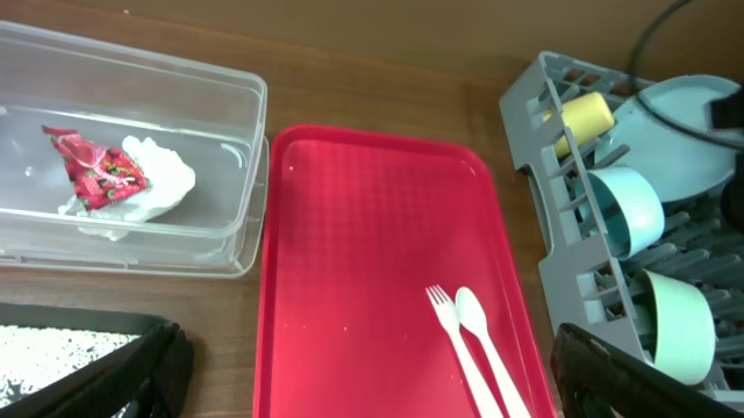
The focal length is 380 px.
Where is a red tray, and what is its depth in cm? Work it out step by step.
Pixel: (386, 228)
Edge pixels: (263, 271), (515, 271)
Size in the image = 515 - 263 = 252 px
Real size ≈ 29.6 cm
Distance from the camera = focal length × real size / size in the image = 380 × 29.6 / 252 = 44.6 cm
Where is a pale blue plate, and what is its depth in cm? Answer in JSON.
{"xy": [682, 164], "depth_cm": 50.4}
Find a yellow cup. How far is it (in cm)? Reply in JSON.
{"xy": [587, 115], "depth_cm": 51.3}
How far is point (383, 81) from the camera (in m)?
0.594
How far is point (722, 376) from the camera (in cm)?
44.1
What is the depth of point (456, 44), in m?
0.609
